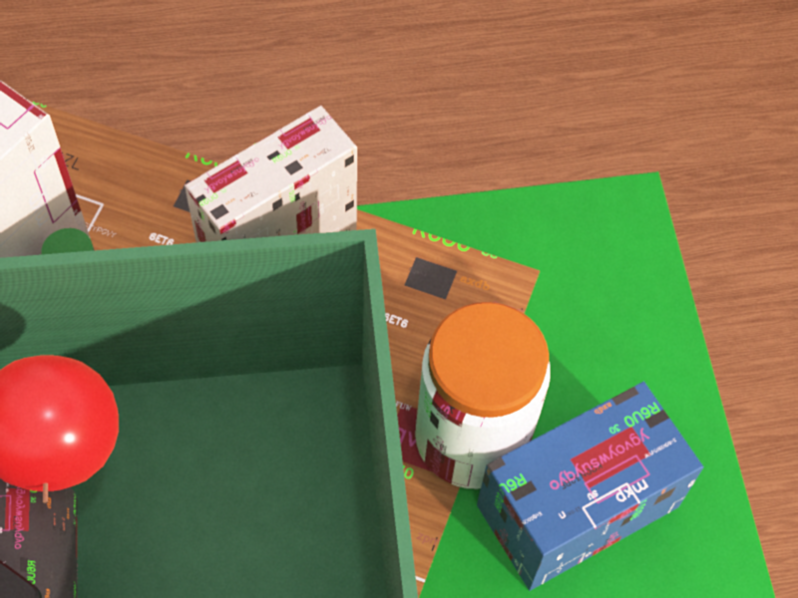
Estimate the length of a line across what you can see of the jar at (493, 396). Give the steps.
Physical size ≈ 7.1 cm
Opposite edges: (420, 388), (542, 402)
Apparent size = √((542 - 420)² + (402 - 388)²) = 123 px
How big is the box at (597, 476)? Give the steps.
Physical size ≈ 13.1 cm
Opposite edges: (495, 534), (679, 431)
Apparent size = √((679 - 495)² + (534 - 431)²) = 211 px
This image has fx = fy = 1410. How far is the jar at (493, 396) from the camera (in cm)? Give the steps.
Depth = focal length · physical size / apparent size = 1410 · 7.1 / 123 = 81.4 cm
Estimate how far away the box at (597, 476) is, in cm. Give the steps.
Depth = focal length · physical size / apparent size = 1410 · 13.1 / 211 = 87.5 cm
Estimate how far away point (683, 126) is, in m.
2.168
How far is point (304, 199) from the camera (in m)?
0.829
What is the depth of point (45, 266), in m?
0.782
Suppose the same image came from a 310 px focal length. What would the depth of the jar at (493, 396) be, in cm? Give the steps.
Depth = focal length · physical size / apparent size = 310 · 7.1 / 123 = 17.9 cm
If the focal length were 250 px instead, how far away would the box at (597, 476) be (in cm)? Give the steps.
Depth = focal length · physical size / apparent size = 250 · 13.1 / 211 = 15.5 cm
